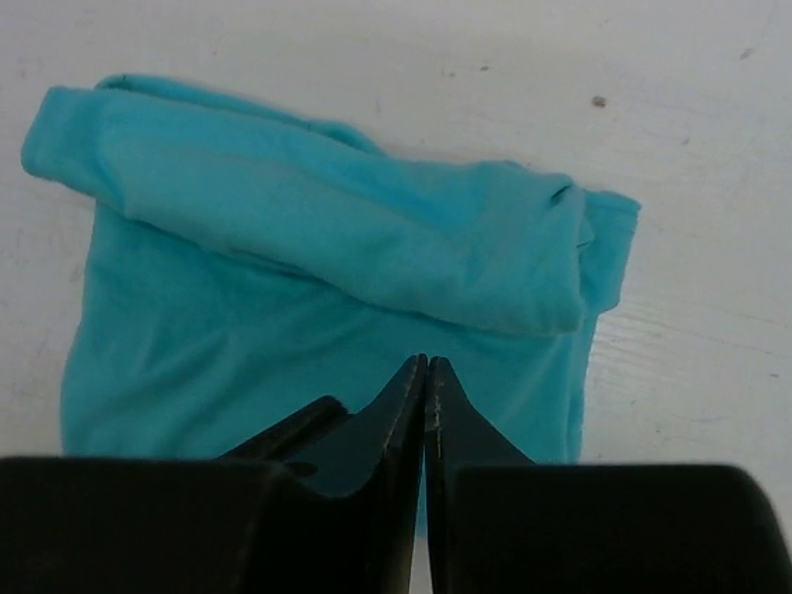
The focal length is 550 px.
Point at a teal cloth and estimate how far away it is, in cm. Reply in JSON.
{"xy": [211, 213], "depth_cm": 17.6}
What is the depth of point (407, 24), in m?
0.256
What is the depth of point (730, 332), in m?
0.249
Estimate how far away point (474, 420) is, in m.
0.101
